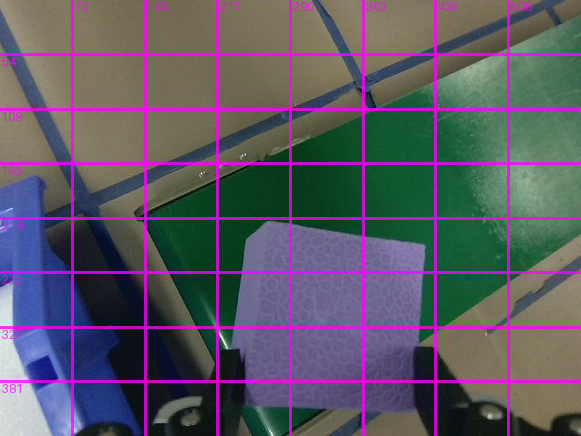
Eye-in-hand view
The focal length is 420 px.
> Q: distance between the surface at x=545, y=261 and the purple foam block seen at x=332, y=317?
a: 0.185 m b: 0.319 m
b: 0.319 m
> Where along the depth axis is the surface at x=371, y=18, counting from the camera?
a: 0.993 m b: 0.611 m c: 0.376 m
c: 0.376 m
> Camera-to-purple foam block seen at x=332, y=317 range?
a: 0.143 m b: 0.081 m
a: 0.143 m
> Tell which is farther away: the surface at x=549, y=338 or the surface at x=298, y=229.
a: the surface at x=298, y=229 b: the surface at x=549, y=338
b: the surface at x=549, y=338
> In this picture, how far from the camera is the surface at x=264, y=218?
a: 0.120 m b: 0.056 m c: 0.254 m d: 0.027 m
c: 0.254 m
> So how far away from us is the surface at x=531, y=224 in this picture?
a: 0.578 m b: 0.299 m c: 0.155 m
b: 0.299 m
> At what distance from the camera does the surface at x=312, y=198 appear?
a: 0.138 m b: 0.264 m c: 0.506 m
b: 0.264 m
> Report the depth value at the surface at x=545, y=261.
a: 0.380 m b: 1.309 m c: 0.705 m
a: 0.380 m
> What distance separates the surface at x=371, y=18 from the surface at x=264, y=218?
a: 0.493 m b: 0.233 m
b: 0.233 m
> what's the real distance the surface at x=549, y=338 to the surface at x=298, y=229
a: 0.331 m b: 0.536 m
a: 0.331 m
